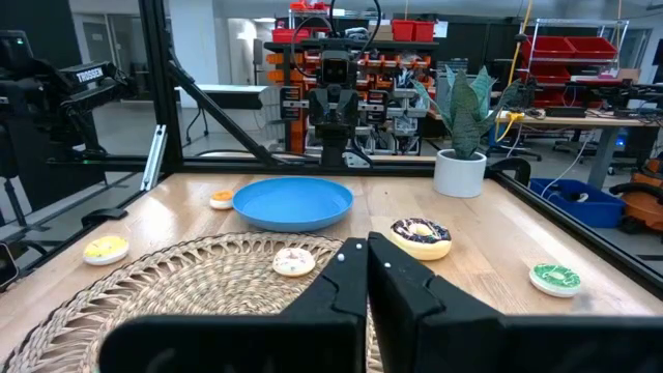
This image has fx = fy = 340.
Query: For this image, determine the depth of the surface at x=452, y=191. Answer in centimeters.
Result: 65.9 centimeters.
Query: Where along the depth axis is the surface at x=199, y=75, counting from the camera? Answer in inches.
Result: 169.8 inches.
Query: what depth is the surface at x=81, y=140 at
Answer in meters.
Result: 0.762 meters.
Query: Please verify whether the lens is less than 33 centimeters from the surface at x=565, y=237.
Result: No.
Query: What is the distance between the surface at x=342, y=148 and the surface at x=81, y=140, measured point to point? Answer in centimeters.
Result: 59.5 centimeters.
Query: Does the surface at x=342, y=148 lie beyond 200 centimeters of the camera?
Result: No.
